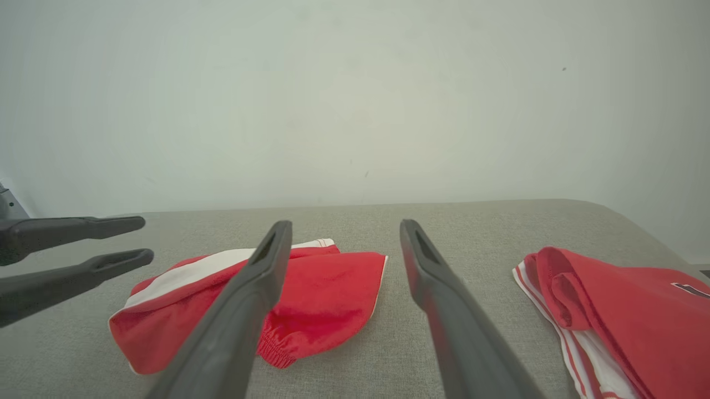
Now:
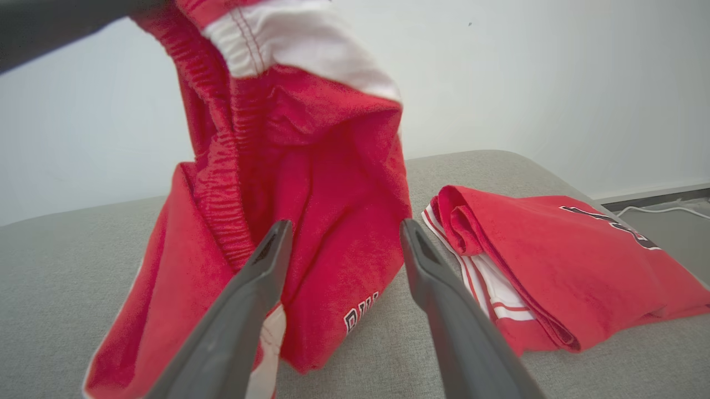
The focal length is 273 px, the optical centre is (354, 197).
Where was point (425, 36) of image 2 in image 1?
[515, 78]
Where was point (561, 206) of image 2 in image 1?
[673, 282]
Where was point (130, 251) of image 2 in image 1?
hidden
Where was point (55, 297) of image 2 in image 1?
hidden
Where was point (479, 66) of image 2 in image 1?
[571, 111]
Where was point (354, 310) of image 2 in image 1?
hidden
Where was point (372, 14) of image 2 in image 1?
[462, 54]
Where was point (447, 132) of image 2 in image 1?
[526, 175]
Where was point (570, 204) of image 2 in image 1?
[683, 281]
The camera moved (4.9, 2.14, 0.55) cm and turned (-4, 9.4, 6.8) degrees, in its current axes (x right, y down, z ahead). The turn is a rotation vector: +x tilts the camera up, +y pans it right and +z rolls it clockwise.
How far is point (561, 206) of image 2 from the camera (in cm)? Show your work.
In image 1: (673, 282)
Lens distortion: too large to triangulate
Depth by eye ≈ 30.7 cm
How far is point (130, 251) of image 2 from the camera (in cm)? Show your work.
In image 1: hidden, so can't triangulate
Depth by eye ≈ 32.1 cm
